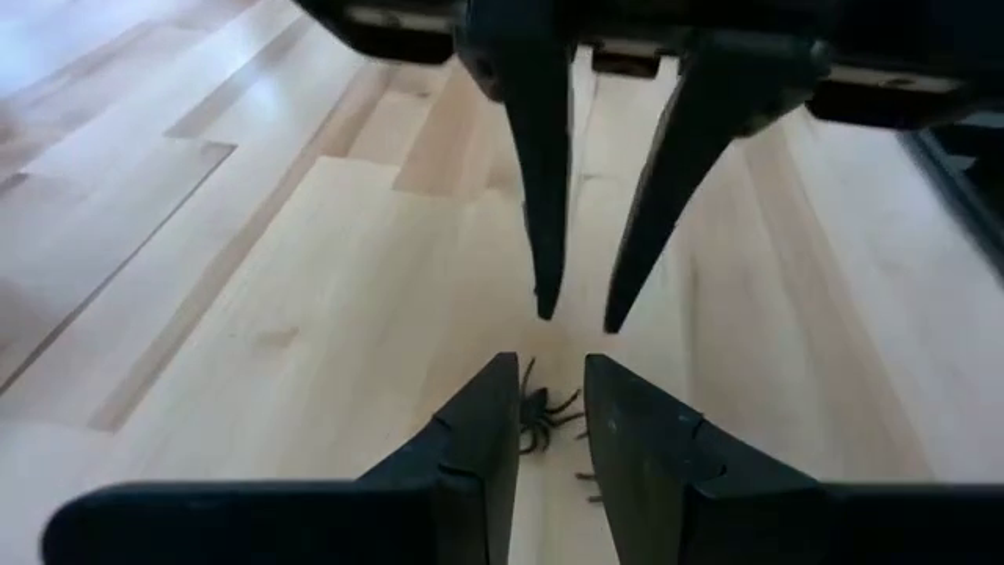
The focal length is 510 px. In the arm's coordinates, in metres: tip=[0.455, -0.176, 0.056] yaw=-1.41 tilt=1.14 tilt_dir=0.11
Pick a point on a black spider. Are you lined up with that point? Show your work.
Black spider: pixel (549, 422)
Spot straight below the gripper: (523, 487)
Error right in the picture ≈ 0.008 m
Error up in the picture ≈ 0.021 m
Picture right, in the arm's axes = (cos(yaw), sin(yaw)) = (cos(-1.41), sin(-1.41)) = (0.160, -0.987)
Picture up, in the arm's axes = (-sin(yaw), cos(yaw)) = (0.987, 0.160)
Move = error right · picture right + error up · picture up = 0.008 · (0.160, -0.987) + 0.021 · (0.987, 0.160) = (0.022, -0.005) m
Goal = tip + move = (0.455, -0.176) + (0.022, -0.005) = (0.477, -0.181) m
Distance to move = √(0.022² + (-0.005)²) = 0.023 m
Lined up (within 0.02 m)? 0.023 ≥ 0.02, so no
